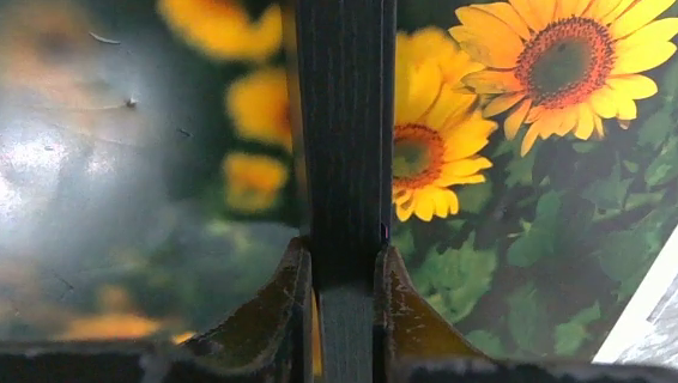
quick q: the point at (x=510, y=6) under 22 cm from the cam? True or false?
true
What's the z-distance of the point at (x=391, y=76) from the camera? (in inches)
The camera is 4.5 in from the point at (x=391, y=76).
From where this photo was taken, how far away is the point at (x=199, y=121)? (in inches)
The depth is 5.4 in.
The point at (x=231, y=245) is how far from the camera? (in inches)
Looks like 6.3 in.
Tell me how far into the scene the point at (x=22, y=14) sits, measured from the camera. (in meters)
Maybe 0.117 m.
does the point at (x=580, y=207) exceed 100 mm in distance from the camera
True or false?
true
